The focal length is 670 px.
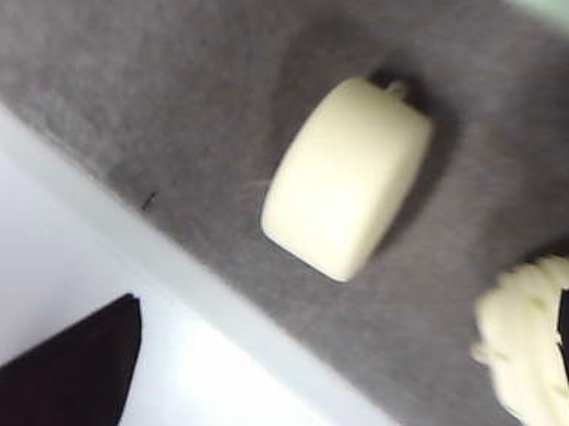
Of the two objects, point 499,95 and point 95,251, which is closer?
point 499,95

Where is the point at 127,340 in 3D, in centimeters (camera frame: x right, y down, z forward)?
(-2.7, 2.2, 12.1)

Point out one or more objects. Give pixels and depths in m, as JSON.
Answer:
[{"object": "ridged bun", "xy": [538, 351], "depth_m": 0.195}, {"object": "plain bun", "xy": [346, 177], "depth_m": 0.199}]

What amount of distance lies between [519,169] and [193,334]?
0.144m

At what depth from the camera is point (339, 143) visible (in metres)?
0.200

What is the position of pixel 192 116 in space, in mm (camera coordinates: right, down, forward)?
(-36, -38, 263)

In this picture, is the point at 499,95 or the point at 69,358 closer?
the point at 69,358

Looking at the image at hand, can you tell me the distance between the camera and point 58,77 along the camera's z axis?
28.5 centimetres

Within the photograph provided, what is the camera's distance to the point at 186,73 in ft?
0.856

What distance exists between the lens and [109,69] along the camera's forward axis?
275 mm

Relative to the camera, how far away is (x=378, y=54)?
229 millimetres

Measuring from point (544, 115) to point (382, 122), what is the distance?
5.5cm

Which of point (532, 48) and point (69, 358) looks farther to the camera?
point (532, 48)

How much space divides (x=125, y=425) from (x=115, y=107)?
134 millimetres

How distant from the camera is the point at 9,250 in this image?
1.011 ft

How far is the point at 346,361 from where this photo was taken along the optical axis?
0.254m

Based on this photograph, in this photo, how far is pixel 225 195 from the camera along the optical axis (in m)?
0.263

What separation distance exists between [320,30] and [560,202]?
0.336 feet
